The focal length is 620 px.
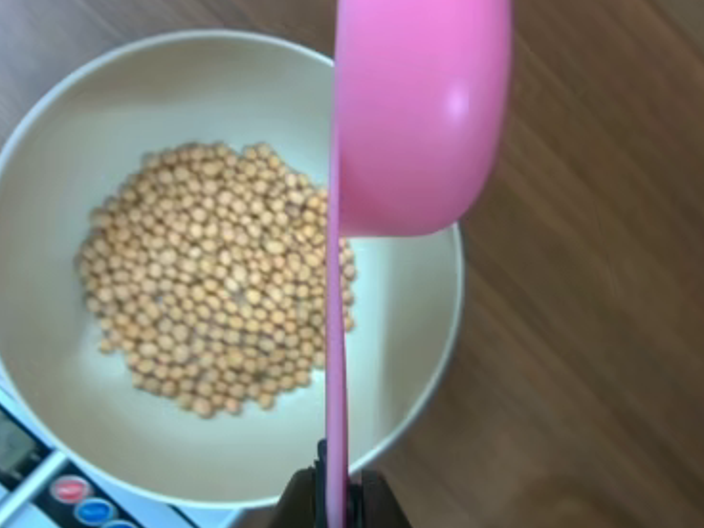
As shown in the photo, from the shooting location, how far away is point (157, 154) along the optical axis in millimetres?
260

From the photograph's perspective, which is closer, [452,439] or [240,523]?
[240,523]

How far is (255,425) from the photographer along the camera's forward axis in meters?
0.259

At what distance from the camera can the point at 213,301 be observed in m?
0.255

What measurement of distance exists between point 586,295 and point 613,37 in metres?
0.172

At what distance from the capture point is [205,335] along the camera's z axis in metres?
0.254

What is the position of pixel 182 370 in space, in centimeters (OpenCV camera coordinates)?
(-6.9, 4.4, 25.2)

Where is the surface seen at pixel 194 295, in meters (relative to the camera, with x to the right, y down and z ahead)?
(-0.065, 0.013, 0.254)

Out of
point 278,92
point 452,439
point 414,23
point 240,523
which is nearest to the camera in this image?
point 414,23

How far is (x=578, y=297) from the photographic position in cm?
36.6

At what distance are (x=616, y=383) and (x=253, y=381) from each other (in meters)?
0.222

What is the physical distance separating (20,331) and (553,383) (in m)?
0.273

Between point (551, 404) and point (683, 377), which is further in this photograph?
point (683, 377)

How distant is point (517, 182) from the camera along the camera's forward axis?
36.8 centimetres

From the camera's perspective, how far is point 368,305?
0.281 meters

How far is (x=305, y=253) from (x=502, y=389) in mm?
146

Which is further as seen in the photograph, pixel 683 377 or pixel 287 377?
pixel 683 377

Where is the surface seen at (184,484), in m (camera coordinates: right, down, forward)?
(-0.057, 0.075, 0.207)

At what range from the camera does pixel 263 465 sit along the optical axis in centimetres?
22.8

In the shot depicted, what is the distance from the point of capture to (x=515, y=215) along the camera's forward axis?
1.194ft

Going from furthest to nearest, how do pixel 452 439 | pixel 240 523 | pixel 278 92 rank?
1. pixel 452 439
2. pixel 240 523
3. pixel 278 92

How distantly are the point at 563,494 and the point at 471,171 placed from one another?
28.5 cm

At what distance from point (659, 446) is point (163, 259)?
0.986ft
